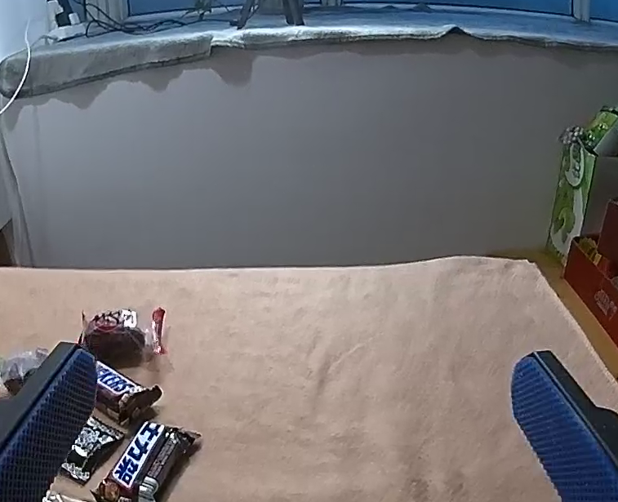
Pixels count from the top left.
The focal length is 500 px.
Operator: Please compute the straight-line distance between the spot at (550,324) and the spot at (175,92).
A. 108.3 cm
B. 171.2 cm
C. 68.4 cm
D. 43.3 cm
Robot: C
Operator: Determine whether the spot at (316,389) is located at a distance greater than 60 cm from the camera.
A. No
B. Yes
Robot: A
Operator: how about the spot at (512,320), is it farther than 20 cm from the camera
A. No
B. Yes
Robot: B
Operator: Estimate the distance that separates the spot at (135,435) and the spot at (512,320).
A. 30.5 cm
B. 15.6 cm
Robot: A
Operator: Give an estimate of the distance between the spot at (316,389) and the spot at (411,78).
A. 62.0 cm
B. 99.2 cm
C. 38.7 cm
D. 158.8 cm
Robot: A
Operator: hey which is further back, the spot at (550,324) or the spot at (411,78)
A. the spot at (411,78)
B. the spot at (550,324)
Robot: A
Operator: What distance separates the spot at (60,132) from the camera?
A. 11.2 cm
B. 21.8 cm
C. 42.5 cm
D. 82.8 cm
Robot: D
